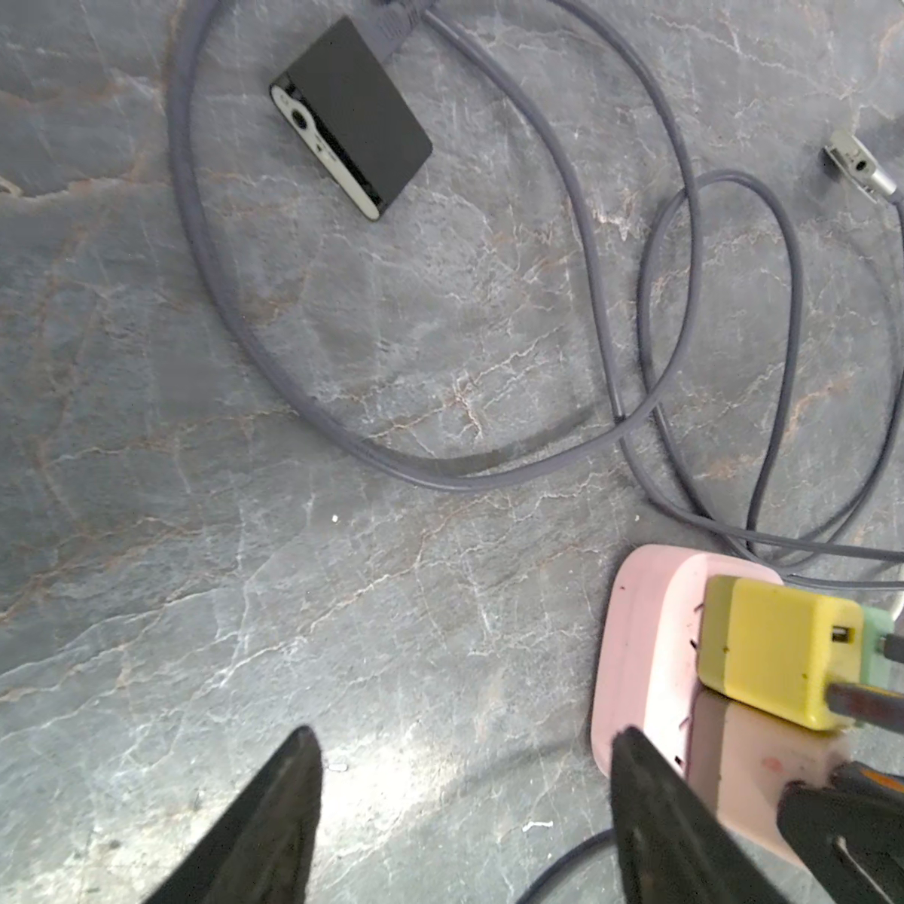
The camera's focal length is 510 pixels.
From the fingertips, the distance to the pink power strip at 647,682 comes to 5.0 in.
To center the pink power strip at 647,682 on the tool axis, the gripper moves 2.7 in to the right and 2.9 in down.
